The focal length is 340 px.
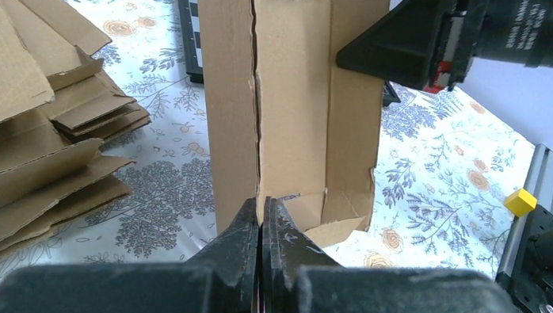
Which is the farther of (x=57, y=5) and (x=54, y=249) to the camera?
(x=57, y=5)

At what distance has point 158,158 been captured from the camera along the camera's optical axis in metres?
0.32

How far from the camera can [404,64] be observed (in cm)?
25.4

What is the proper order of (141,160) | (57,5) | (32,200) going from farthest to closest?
(57,5)
(141,160)
(32,200)

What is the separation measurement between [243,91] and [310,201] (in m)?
0.19

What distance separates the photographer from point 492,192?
487mm

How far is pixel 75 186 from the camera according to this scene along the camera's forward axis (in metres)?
0.22

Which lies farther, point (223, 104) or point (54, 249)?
point (54, 249)

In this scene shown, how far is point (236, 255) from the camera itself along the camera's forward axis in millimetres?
82

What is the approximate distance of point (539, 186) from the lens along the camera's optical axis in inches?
21.44

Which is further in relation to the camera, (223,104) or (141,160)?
(141,160)

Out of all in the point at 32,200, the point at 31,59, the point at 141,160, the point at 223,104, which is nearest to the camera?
the point at 223,104

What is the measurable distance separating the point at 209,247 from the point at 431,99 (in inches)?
23.66

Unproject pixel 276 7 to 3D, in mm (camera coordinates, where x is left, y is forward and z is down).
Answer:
(0, 258, -112)

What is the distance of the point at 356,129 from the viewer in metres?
0.31

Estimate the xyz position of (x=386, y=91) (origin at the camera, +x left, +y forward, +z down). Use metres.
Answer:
(-0.165, 0.516, -0.097)

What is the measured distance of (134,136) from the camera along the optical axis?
1.075 ft

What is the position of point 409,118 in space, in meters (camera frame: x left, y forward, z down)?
(-0.206, 0.533, -0.059)

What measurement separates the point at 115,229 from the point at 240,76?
18.7 cm

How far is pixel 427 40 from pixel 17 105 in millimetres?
287

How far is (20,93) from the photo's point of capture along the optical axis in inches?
9.51

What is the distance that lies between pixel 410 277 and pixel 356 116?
0.28m

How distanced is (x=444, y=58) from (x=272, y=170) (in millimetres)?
151
